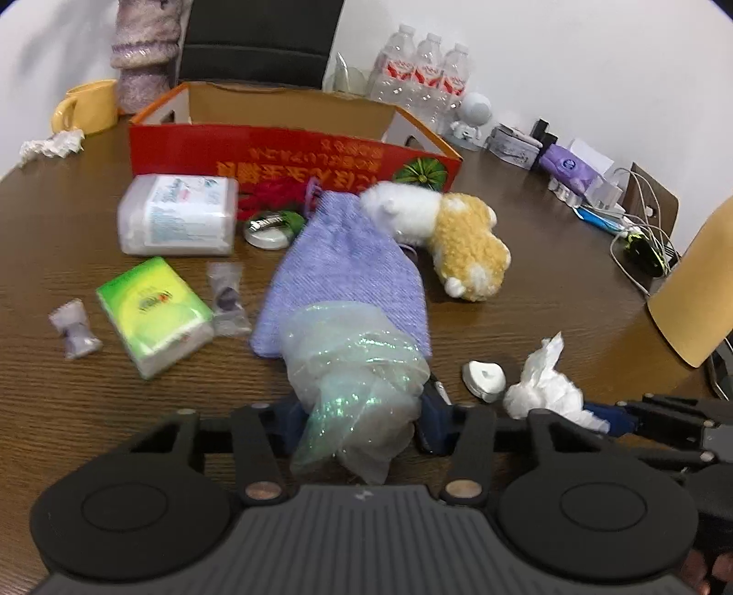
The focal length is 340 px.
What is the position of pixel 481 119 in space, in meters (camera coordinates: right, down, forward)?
(0.255, -0.413, 0.642)

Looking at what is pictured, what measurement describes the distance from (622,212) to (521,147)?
0.386 m

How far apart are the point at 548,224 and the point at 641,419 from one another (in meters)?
0.401

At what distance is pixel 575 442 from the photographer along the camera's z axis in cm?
7.7

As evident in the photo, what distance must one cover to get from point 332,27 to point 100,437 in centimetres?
60.6

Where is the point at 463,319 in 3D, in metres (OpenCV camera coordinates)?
(0.074, 0.009, 0.253)

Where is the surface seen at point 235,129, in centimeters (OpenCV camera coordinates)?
(-11.1, -15.1, 24.8)

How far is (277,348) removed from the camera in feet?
0.589

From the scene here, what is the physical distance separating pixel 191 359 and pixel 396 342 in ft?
0.376

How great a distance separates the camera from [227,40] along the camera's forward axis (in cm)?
39.5

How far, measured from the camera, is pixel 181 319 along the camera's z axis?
0.162 meters

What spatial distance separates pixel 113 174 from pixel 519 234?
0.498 meters

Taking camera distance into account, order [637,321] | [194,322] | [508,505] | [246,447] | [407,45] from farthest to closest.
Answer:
[407,45] > [637,321] > [194,322] > [246,447] > [508,505]

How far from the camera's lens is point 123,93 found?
400 mm

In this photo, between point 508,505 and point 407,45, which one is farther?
point 407,45

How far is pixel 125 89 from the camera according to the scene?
0.395 metres

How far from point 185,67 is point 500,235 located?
55.7 centimetres

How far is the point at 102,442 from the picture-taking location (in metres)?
0.120

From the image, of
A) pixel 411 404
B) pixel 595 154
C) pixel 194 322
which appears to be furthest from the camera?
pixel 595 154

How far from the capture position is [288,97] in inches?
16.68

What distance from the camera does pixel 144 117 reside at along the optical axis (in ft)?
0.774

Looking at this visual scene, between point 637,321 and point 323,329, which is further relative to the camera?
point 637,321

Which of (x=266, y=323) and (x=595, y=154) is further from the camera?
(x=595, y=154)
